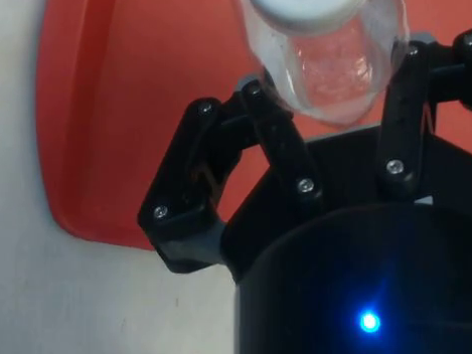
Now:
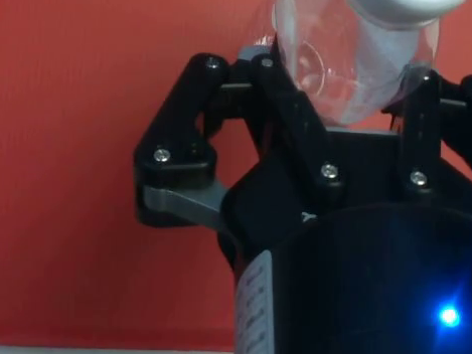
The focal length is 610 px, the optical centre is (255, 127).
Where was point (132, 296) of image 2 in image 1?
[222, 217]
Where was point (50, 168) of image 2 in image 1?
[167, 103]
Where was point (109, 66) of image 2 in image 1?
[223, 21]
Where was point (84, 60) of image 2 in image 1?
[202, 14]
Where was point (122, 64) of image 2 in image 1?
[234, 21]
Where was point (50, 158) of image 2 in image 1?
[167, 95]
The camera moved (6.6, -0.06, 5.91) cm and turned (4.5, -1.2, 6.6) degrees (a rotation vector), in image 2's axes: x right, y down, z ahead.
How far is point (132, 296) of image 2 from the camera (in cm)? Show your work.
Match in image 1: (222, 217)
Lens distortion: small
Without the rotation = (222, 217) rotated by (-4.5, 1.2, -6.6) degrees = (248, 269)
Disparity in x = 248 - 132 = 116 px
Pixels from centre = 248 - 255 = -7 px
Depth = (focal length * move right - pixels from centre * move ahead) / disparity = (610 * 6.6 - (-7) * 5.91) / 116 = (4026 - (-41.37)) / 116 = 4067.37 / 116 = 35.1 cm
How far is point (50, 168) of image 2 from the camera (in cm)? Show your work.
Match in image 1: (167, 103)
Lens distortion: small
Without the rotation = (167, 103) rotated by (-4.5, 1.2, -6.6) degrees = (181, 160)
Disparity in x = 181 - 50 = 131 px
Pixels from centre = 181 - 255 = -74 px
Depth = (focal length * move right - pixels from centre * move ahead) / disparity = (610 * 6.6 - (-74) * 5.91) / 131 = (4026 - (-437.34)) / 131 = 4463.34 / 131 = 34.1 cm
